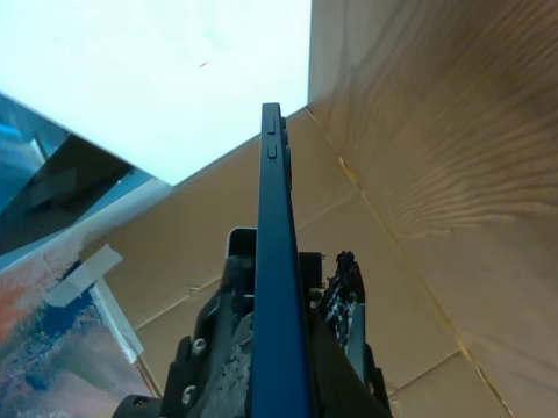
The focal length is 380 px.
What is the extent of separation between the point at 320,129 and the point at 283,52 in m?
0.283

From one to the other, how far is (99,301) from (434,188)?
2.323ft

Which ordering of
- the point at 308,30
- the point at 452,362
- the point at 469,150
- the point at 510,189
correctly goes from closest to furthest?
the point at 510,189, the point at 469,150, the point at 308,30, the point at 452,362

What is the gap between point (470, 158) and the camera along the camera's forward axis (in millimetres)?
357

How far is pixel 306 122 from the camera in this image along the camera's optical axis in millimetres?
820

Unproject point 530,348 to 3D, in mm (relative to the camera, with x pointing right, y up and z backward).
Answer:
(317, -176, -476)

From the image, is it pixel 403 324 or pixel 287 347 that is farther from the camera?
pixel 403 324

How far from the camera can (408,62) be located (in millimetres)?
359

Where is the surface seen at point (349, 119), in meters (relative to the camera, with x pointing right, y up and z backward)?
(0.113, 0.145, -0.608)

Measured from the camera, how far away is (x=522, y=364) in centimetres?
52.7

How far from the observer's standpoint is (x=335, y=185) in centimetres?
80.7

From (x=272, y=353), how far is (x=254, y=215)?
2.461 feet

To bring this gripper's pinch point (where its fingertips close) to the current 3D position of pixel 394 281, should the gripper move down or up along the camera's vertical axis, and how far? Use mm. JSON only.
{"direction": "down", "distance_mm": 115}

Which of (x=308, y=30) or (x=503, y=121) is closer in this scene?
(x=503, y=121)

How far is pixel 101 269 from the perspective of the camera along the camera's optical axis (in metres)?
0.819

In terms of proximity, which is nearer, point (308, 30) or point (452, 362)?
point (308, 30)

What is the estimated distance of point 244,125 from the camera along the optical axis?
740mm

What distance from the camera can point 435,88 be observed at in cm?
34.5

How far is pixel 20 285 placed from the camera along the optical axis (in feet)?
2.657

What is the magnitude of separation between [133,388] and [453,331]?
26.31 inches

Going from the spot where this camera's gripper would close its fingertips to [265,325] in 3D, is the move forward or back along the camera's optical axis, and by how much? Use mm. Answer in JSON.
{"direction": "back", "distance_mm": 20}

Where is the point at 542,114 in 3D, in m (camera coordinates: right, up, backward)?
(0.174, 0.063, -0.249)

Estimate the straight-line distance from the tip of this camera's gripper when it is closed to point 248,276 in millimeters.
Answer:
116

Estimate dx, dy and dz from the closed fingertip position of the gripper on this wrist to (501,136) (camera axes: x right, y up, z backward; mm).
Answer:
(178, 92, -204)

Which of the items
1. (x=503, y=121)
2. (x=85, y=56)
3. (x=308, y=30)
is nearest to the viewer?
(x=503, y=121)

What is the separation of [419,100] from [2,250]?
0.870 meters

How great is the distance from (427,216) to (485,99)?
0.275 m
